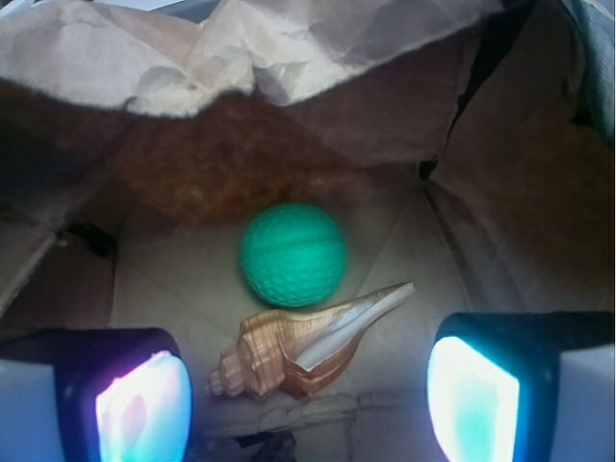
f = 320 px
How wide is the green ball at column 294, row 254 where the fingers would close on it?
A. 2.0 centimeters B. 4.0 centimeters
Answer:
B
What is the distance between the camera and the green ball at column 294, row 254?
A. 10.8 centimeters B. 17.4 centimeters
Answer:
A
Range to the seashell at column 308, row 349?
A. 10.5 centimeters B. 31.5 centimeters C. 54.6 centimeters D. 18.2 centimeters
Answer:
A
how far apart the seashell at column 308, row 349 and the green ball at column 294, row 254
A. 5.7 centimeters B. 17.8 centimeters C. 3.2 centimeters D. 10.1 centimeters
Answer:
C
